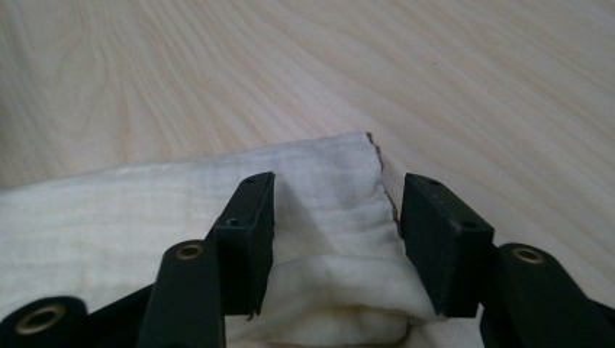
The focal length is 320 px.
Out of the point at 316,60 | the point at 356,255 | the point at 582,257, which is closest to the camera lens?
the point at 356,255

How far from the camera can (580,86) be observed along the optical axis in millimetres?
140

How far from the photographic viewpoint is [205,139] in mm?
136

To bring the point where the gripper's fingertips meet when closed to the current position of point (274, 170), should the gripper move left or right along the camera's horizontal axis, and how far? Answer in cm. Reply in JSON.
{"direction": "left", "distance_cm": 1.9}

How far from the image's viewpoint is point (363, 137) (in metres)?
0.13

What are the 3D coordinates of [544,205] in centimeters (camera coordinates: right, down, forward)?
(8.8, 1.2, 11.6)

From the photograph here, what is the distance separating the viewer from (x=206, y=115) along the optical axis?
142mm

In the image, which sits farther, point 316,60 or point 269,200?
point 316,60

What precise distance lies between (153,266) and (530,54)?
0.18 meters

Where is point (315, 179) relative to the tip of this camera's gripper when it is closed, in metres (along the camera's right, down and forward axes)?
(-0.006, -0.005, -0.015)

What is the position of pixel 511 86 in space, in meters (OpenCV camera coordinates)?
(0.092, -0.040, 0.142)

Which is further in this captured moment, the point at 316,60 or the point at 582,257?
the point at 316,60

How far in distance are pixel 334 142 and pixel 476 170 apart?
6.0 centimetres

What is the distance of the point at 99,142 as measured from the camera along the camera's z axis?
13.8 cm

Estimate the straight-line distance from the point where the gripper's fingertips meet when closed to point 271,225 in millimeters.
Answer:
30

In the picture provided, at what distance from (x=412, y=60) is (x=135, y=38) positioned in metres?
0.14

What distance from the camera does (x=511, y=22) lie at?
0.16 meters

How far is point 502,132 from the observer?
0.430ft

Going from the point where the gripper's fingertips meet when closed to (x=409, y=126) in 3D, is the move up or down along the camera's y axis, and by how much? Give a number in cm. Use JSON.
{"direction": "up", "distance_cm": 2.7}

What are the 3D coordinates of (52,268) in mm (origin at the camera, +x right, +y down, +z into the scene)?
(-73, 27, 90)

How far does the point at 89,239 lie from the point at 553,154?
16.8 centimetres

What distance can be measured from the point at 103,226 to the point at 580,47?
0.700 ft

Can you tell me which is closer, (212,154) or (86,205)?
(86,205)

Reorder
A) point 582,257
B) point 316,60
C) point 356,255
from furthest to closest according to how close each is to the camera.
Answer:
point 316,60
point 582,257
point 356,255

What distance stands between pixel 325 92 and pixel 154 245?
9.5 centimetres

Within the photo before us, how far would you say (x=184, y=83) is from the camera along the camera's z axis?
0.496ft

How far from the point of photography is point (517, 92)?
0.14 meters
